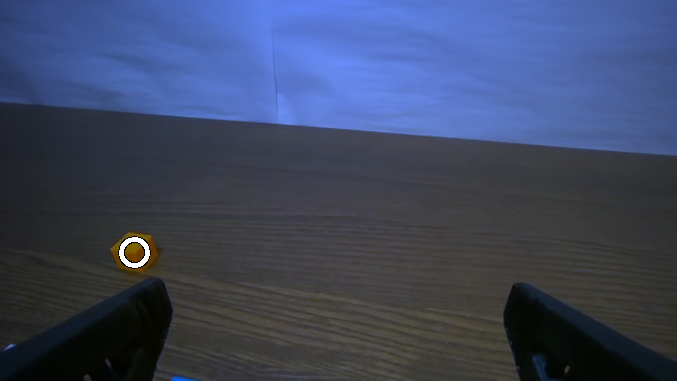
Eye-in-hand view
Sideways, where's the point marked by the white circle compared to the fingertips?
left 19.7 cm
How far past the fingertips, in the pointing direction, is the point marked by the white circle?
18.7 cm
